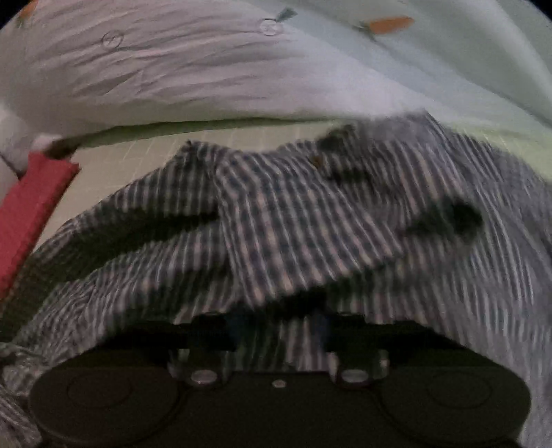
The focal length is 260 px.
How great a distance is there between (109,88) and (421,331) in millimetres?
375

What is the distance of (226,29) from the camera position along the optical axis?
211 mm

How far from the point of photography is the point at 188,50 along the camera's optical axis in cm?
21.9

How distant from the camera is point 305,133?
291 mm

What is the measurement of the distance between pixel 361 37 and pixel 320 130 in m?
0.130

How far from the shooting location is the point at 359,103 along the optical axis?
11.04 inches

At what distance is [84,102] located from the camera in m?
0.236

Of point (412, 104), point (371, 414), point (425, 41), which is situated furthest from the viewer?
point (412, 104)

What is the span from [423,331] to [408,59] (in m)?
0.302

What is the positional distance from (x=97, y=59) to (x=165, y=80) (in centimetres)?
10.3

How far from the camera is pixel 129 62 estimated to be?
0.689 ft

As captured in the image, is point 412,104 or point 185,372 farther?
point 412,104

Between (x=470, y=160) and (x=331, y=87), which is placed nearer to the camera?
(x=470, y=160)

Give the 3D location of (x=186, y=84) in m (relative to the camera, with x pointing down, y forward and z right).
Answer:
(-0.178, 0.246, -0.109)

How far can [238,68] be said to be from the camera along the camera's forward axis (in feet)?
0.802

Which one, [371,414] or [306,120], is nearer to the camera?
[371,414]

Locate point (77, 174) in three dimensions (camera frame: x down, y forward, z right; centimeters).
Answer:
(-10.5, 31.9, -34.0)

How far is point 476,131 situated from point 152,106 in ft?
1.445

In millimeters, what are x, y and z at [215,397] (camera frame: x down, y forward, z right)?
(35, 47, -14)

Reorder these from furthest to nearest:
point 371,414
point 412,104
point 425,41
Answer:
point 412,104 > point 425,41 > point 371,414

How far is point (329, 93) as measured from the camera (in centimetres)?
27.5

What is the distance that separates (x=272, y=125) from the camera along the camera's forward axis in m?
0.292
